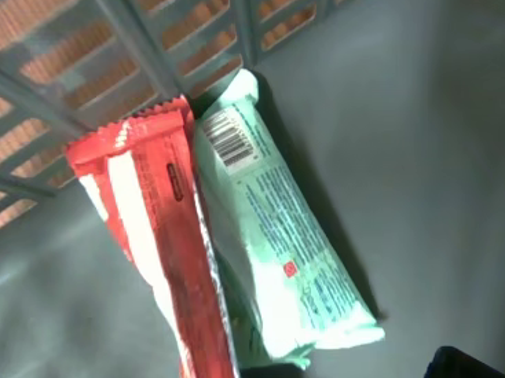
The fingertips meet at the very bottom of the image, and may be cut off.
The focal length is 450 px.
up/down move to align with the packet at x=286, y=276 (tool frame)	Down: 0.028 m.
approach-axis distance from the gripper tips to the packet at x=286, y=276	0.077 m.
